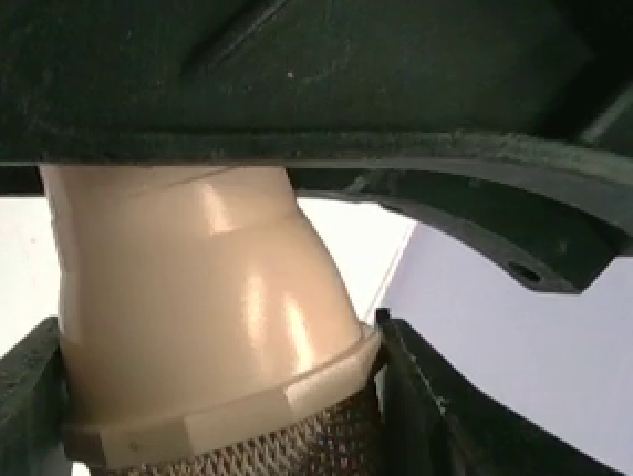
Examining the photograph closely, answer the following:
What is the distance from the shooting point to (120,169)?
11.8 centimetres

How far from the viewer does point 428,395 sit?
10.6cm

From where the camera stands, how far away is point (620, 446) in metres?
0.680

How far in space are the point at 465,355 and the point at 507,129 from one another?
0.696m

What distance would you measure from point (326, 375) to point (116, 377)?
29 mm

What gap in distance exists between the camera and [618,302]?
74.8 centimetres

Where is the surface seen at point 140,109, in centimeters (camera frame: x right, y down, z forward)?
(-2.2, -1.6, 10.6)

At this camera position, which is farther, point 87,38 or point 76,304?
point 76,304

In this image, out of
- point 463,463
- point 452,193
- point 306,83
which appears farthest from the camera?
point 452,193

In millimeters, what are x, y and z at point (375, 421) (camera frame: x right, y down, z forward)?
(8, 26, 127)

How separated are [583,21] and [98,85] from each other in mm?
63

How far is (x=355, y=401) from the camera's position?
0.403ft

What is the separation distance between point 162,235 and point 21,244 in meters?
0.456

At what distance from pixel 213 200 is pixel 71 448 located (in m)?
0.040

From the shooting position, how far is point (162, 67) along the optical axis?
4.15 inches

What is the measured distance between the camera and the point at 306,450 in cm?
11.8

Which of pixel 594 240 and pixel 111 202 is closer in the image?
pixel 111 202

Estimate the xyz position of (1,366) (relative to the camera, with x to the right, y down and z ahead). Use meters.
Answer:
(-0.043, 0.018, 0.117)

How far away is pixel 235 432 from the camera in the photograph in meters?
0.113

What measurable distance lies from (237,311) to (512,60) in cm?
4.9

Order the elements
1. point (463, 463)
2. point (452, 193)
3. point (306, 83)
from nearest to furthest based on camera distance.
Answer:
point (463, 463), point (306, 83), point (452, 193)

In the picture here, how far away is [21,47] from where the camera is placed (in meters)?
0.101

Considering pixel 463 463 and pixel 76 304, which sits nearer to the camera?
pixel 463 463
